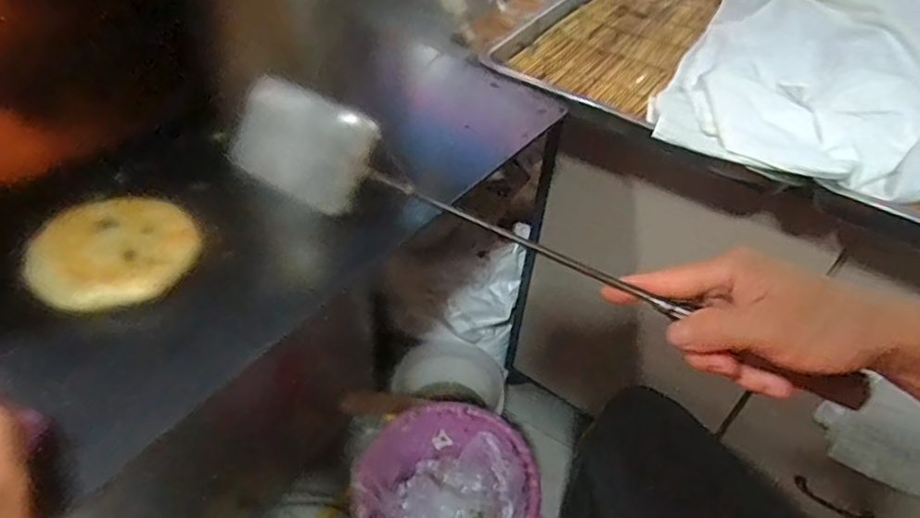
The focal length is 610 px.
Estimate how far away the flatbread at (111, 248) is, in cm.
41.9
